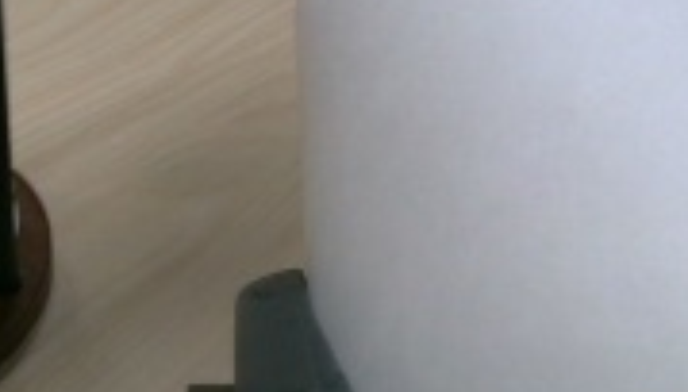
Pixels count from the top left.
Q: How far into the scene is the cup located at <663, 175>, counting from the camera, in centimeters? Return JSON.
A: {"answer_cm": 7.3}
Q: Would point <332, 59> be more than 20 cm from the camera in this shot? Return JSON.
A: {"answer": false}
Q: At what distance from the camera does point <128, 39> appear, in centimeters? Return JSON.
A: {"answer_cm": 33.0}
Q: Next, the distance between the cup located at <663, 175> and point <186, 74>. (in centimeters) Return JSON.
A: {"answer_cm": 26.4}
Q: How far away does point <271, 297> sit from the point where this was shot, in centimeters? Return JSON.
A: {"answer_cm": 10.1}
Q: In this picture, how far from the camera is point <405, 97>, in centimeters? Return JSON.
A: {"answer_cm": 9.9}
